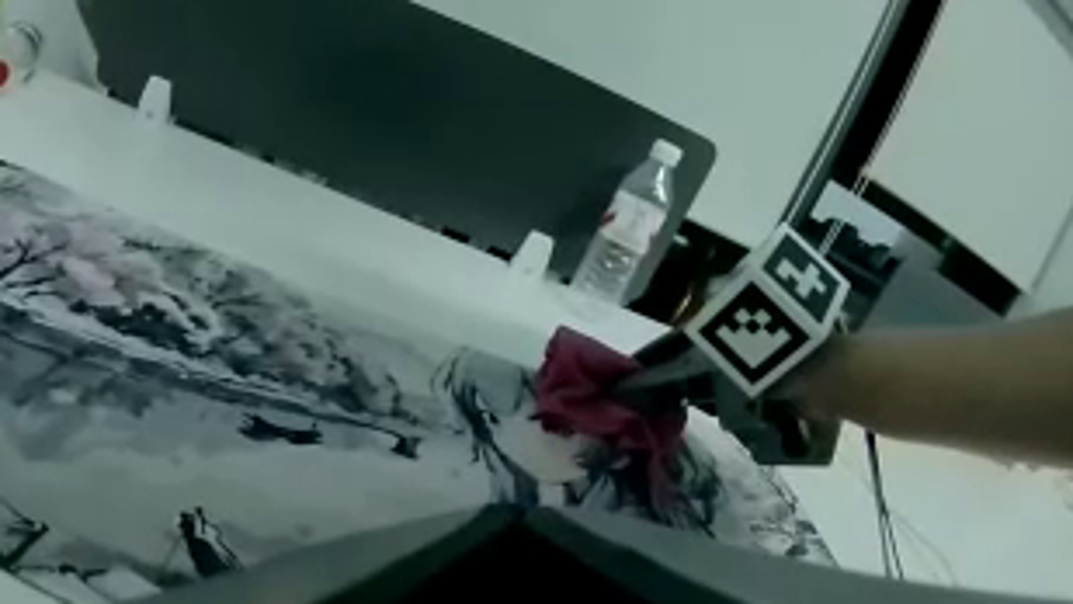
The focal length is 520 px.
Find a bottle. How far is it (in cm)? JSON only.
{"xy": [640, 210], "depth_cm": 58.1}
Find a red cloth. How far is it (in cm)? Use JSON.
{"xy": [578, 376], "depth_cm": 43.1}
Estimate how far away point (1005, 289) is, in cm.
109.0
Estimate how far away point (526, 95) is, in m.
0.608
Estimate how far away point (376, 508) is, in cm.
25.7
